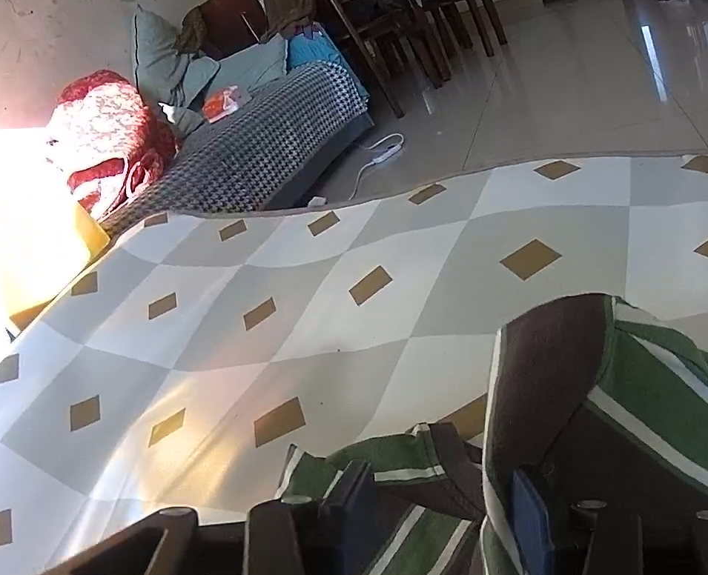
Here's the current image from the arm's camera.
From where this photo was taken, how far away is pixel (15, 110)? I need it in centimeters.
Roughly 152.2 centimeters.
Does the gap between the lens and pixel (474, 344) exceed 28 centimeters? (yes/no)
Yes.
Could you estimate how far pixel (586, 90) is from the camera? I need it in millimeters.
Roughly 1697 millimeters.
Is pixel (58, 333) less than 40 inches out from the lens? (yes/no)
Yes.
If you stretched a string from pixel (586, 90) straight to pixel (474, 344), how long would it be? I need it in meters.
1.634 meters or so.
